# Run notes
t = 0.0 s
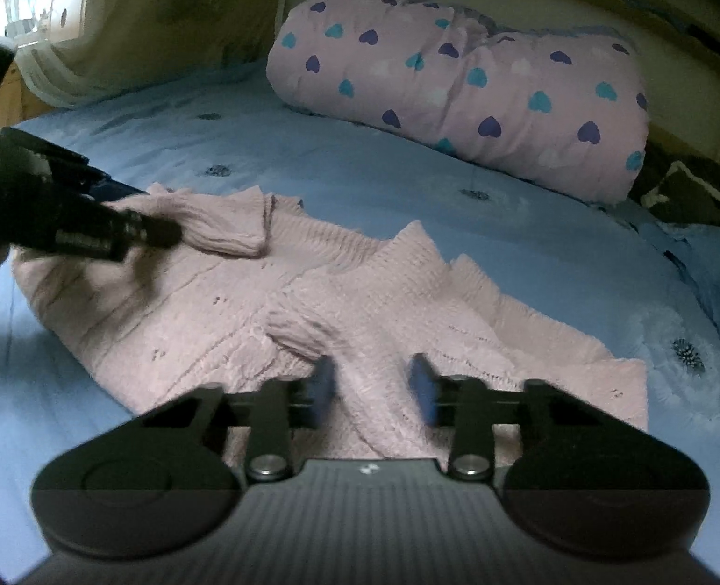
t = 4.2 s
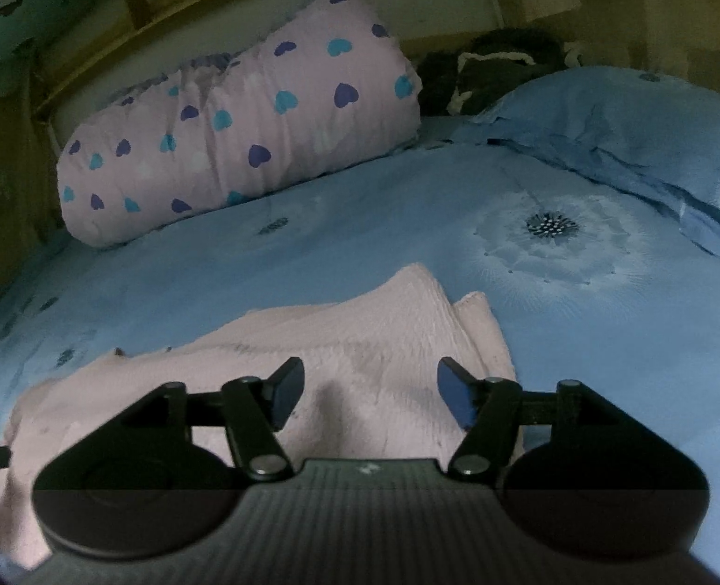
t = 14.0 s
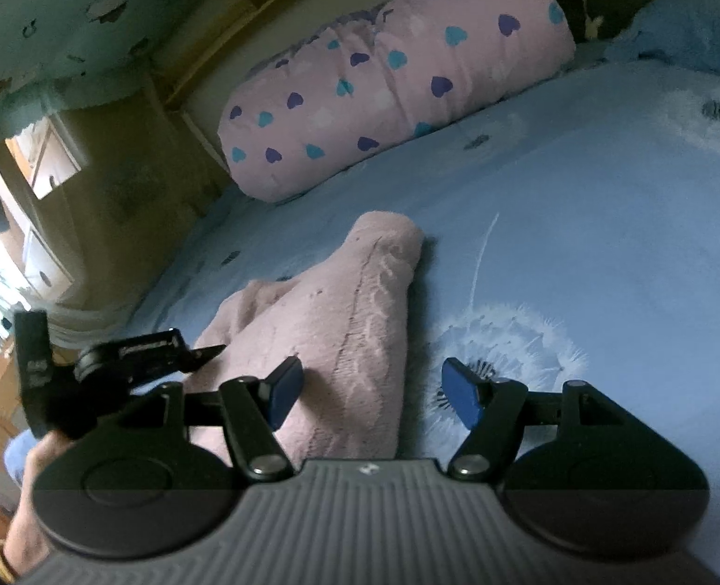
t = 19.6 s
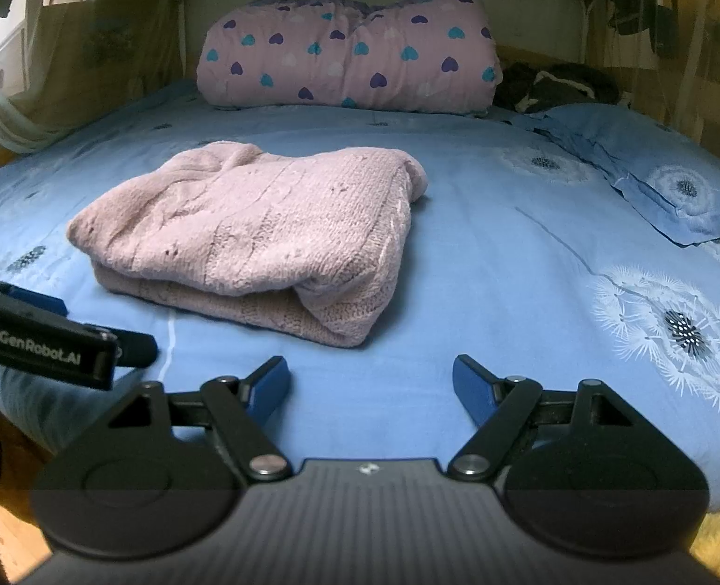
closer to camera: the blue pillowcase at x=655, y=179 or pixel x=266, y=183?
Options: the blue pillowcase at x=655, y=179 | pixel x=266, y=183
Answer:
pixel x=266, y=183
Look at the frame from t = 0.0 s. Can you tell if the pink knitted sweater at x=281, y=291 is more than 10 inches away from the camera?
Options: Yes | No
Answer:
No
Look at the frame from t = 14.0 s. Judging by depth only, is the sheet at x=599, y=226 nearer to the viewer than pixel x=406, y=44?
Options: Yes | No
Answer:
Yes
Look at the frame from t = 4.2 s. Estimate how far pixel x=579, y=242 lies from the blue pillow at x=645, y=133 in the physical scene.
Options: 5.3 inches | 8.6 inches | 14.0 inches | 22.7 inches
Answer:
8.6 inches
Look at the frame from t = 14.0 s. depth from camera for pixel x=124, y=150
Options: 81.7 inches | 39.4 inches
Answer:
39.4 inches
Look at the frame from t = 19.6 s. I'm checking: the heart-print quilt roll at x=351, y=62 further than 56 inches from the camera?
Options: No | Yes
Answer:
No
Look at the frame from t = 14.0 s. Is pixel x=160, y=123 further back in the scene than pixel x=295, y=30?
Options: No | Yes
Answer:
Yes
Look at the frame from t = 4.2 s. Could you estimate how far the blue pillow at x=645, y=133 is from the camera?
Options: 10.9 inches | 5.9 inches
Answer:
10.9 inches
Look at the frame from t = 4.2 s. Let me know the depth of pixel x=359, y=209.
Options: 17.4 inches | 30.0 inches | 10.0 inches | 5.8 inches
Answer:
17.4 inches
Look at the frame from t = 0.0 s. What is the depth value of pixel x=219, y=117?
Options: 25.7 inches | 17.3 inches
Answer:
25.7 inches
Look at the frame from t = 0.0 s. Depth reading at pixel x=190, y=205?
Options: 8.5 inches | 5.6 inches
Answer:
8.5 inches
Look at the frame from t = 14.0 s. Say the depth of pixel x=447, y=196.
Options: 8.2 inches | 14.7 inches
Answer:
14.7 inches
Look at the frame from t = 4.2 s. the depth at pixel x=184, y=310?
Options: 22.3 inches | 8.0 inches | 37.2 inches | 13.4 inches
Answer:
13.4 inches
